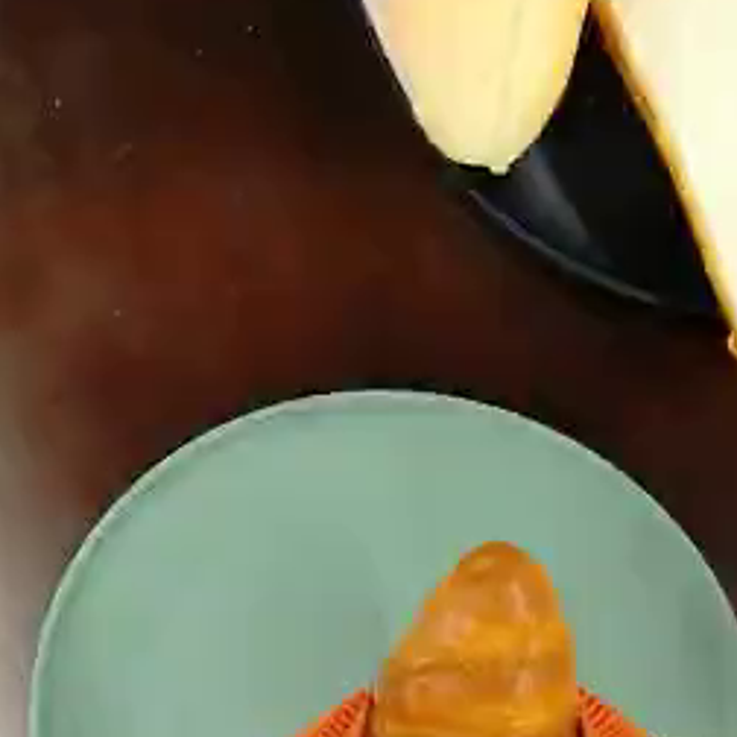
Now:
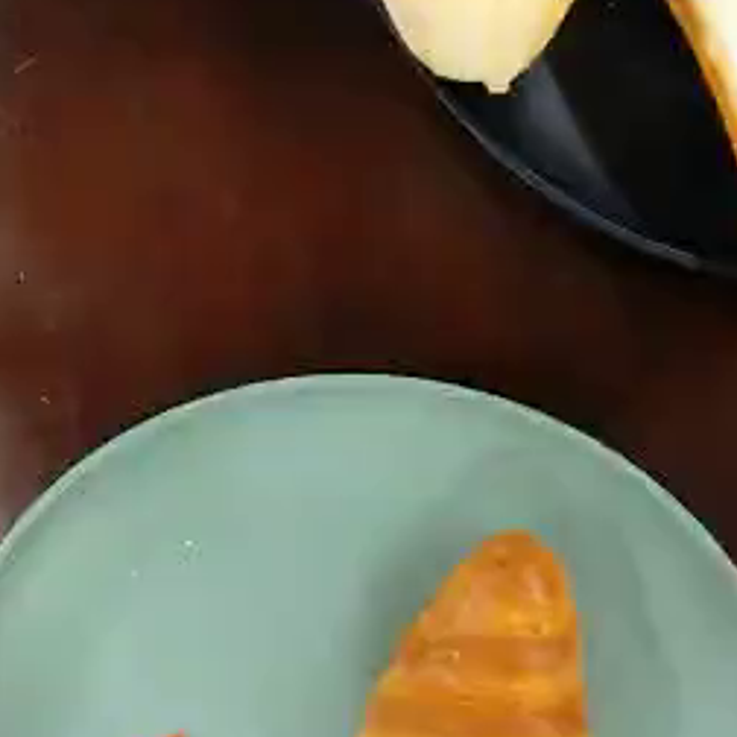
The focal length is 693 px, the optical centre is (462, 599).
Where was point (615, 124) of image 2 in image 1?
[595, 193]
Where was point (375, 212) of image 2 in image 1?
[403, 263]
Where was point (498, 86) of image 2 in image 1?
[499, 168]
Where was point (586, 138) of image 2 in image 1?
[572, 205]
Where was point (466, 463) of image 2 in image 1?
[475, 464]
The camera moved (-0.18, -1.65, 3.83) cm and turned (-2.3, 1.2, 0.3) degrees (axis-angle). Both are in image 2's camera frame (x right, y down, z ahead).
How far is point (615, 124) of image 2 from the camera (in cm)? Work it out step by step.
Same point in image 1: (595, 193)
Lens distortion: small
With the camera's turn undone = (595, 193) rotated by (2.3, -1.2, -0.3) degrees = (581, 156)
Disparity in x = 581 − 615 = -34 px
Pixels from centre = 581 − 462 = 119 px
Depth = (focal length × move right − pixels from centre × move ahead) / disparity = (693 × (-0.18) − 119 × 3.83) / (-34) = (-124.74 − 455.77) / (-34) = -580.51 / (-34) = 17.1 cm
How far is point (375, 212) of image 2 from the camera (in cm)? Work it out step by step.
Same point in image 1: (403, 263)
Lens distortion: small
With the camera's turn undone = (403, 263) rotated by (2.3, -1.2, -0.3) degrees = (385, 228)
Disparity in y = 228 − 212 = 16 px
Pixels from centre = 228 − 599 = -371 px
Depth = (focal length × move down − pixels from centre × move ahead) / disparity = (693 × (-1.65) − (-371) × 3.83) / 16 = (-1143.45 − (-1420.93)) / 16 = 277.48 / 16 = 17.3 cm
